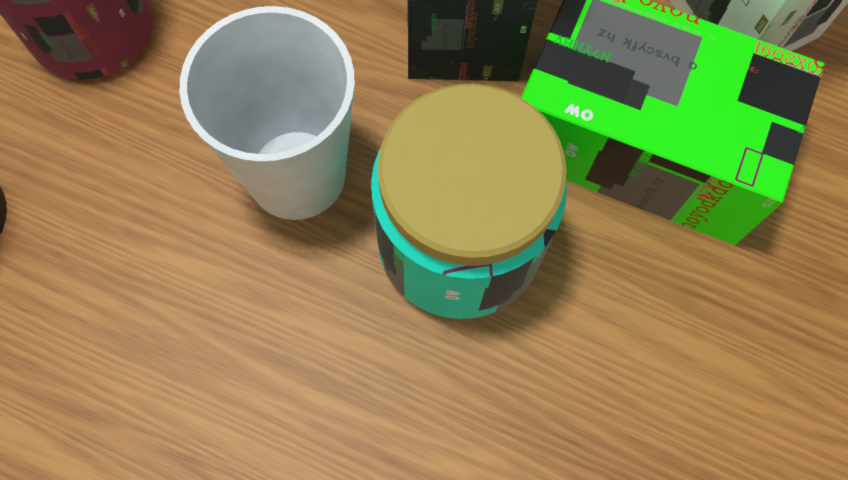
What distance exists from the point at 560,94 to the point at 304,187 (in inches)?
4.92

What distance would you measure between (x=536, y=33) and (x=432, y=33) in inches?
3.17

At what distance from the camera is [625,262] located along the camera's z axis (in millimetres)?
439

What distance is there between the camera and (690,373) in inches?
16.60

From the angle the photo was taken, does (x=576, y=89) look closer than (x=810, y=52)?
Yes

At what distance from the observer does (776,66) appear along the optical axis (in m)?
0.406

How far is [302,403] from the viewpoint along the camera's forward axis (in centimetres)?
41.4

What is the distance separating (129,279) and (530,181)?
0.212 m

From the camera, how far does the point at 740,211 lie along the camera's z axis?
1.338 ft

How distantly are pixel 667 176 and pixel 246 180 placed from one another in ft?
0.635

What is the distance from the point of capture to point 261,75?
407 millimetres

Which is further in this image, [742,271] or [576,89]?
[742,271]

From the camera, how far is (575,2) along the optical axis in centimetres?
41.6

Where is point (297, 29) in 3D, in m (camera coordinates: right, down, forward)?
(-0.055, -0.092, 0.378)

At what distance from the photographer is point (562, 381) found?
0.420 m

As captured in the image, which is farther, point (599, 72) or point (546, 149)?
point (599, 72)

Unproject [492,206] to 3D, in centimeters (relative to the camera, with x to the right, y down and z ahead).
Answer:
(2.7, -1.3, 34.5)

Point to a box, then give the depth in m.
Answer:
(673,112), 0.398 m
